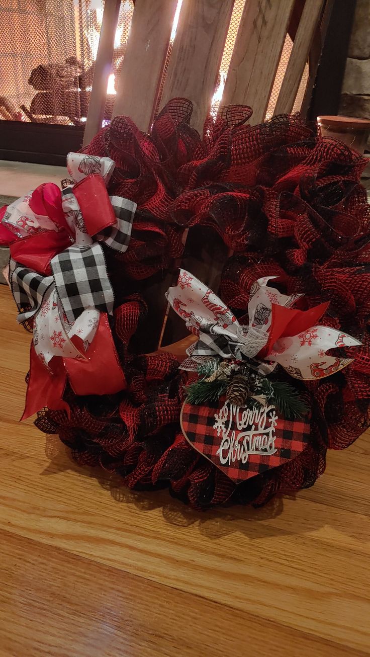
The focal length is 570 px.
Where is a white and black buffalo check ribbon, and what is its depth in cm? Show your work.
Location: (76, 266)
Endpoints: (19, 322), (135, 209)
Size in pixels = sqrt((135 - 19)**2 + (322 - 209)**2) = 162 px
Actual size ~ 20.1 cm
Distance from the camera = focal length * actual size / size in pixels = 570 * 20.1 / 162 = 70.7 cm
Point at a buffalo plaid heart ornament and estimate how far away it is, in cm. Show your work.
Location: (243, 437)
Endpoints: (181, 426), (304, 446)
Size in pixels = sqrt((304 - 181)**2 + (446 - 426)**2) = 125 px
Actual size ~ 15.1 cm
Distance from the camera = focal length * actual size / size in pixels = 570 * 15.1 / 125 = 68.9 cm
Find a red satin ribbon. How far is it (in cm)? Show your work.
Location: (76, 373)
Endpoints: (26, 399), (116, 353)
Size in pixels = sqrt((116 - 26)**2 + (399 - 353)**2) = 101 px
Actual size ~ 13.0 cm
Distance from the camera = focal length * actual size / size in pixels = 570 * 13.0 / 101 = 73.4 cm
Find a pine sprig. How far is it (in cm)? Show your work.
Location: (287, 400)
Endpoints: (270, 380), (301, 416)
Size in pixels = sqrt((301 - 270)**2 + (416 - 380)**2) = 48 px
Actual size ~ 5.7 cm
Distance from the camera = focal length * actual size / size in pixels = 570 * 5.7 / 48 = 67.7 cm
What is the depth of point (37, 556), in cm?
69.0
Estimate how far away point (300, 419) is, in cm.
69.4
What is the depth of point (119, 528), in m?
0.734
